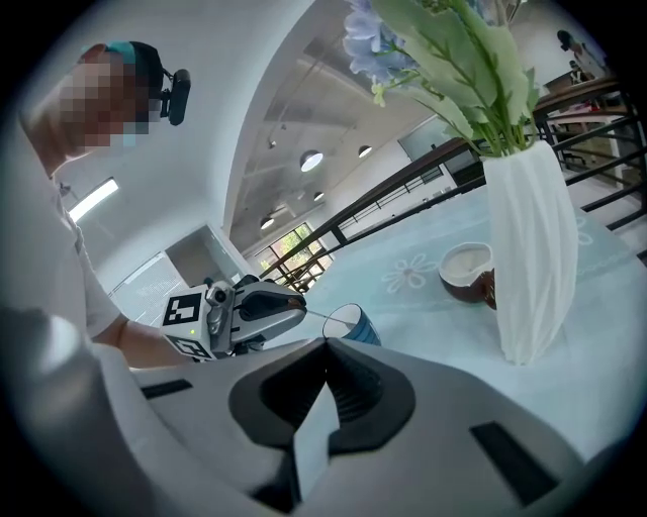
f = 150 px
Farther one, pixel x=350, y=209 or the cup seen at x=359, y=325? pixel x=350, y=209
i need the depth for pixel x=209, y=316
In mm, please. It's about 173 mm away.
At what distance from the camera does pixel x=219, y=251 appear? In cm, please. About 264.3 cm.
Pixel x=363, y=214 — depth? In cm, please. Somewhere near 569.3 cm.
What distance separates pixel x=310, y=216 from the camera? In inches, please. Depth: 236.0 in.
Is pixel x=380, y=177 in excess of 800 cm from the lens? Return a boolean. false
